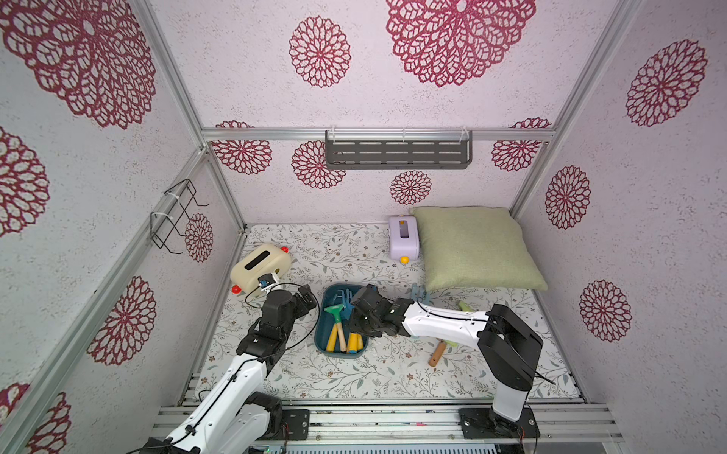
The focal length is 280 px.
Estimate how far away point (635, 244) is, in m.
0.701
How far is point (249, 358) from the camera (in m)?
0.553
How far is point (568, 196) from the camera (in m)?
0.930
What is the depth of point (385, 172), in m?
1.099
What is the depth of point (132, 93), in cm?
68.4
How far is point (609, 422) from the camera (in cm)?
77.4
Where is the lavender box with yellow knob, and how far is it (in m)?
(404, 239), 1.057 m
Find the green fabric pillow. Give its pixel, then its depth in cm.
(463, 248), 98.5 cm
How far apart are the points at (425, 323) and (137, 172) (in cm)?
78.2
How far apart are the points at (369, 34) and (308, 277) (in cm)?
77.8
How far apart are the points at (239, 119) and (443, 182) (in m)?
0.777
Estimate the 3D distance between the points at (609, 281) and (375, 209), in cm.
81.8
